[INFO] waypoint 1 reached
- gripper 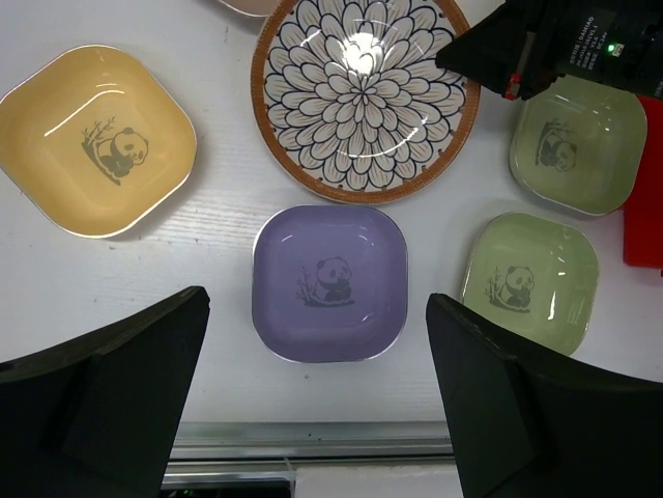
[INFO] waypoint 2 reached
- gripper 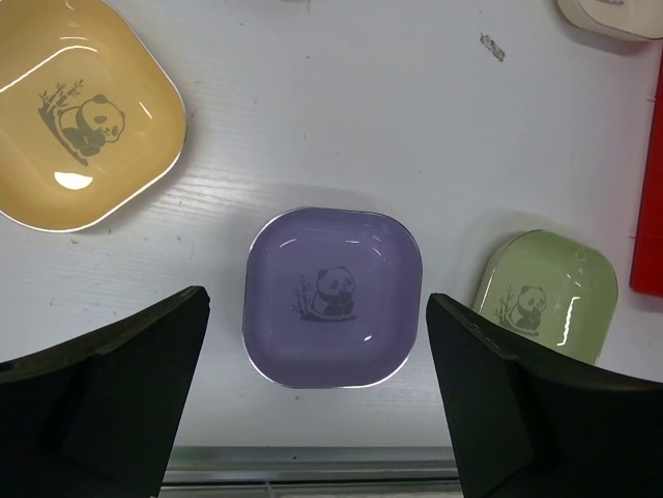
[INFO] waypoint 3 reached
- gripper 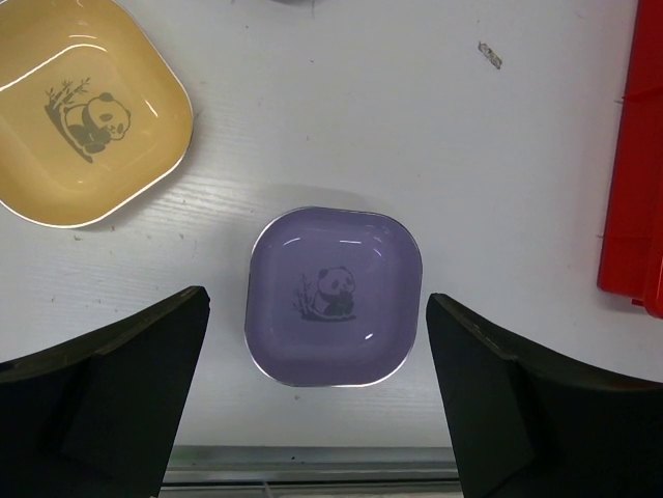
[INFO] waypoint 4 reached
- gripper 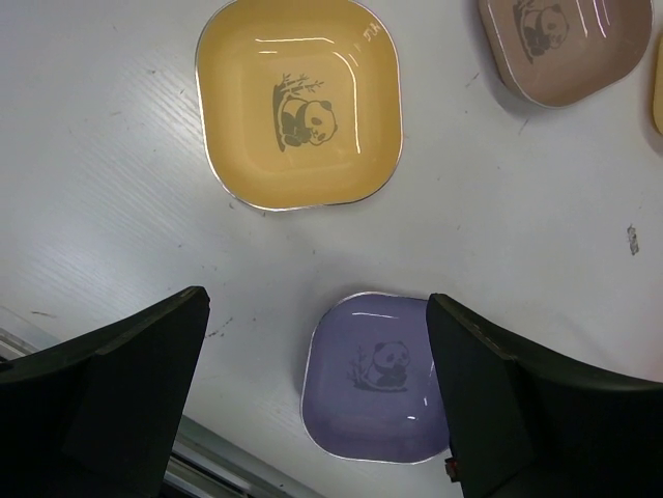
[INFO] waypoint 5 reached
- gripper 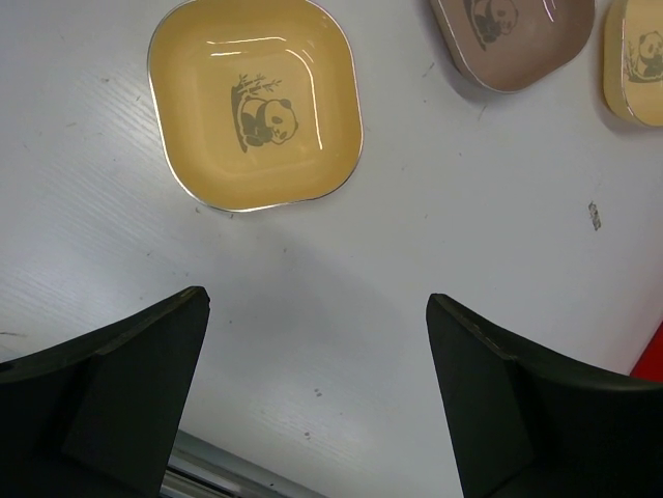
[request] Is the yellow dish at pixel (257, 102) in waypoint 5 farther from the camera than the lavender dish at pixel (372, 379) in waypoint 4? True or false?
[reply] false
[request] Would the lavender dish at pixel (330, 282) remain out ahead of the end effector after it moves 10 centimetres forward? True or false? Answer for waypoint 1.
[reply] true
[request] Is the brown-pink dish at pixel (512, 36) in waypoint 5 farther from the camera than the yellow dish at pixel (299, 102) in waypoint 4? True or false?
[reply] true
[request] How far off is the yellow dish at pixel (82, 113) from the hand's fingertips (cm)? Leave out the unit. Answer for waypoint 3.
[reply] 26
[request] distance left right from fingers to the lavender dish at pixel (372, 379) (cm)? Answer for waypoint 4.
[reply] 4 to the right
